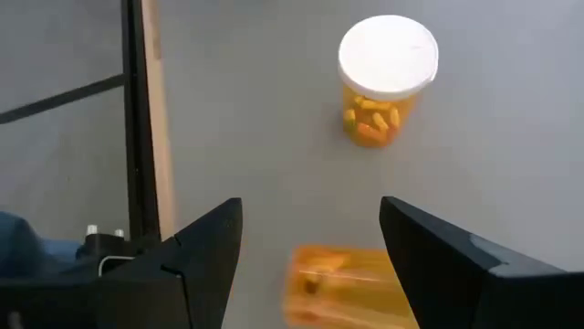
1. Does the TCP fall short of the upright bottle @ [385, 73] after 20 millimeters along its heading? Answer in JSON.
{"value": true}
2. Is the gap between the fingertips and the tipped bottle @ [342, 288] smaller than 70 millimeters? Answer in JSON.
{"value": true}
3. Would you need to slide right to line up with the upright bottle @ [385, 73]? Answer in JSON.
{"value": true}
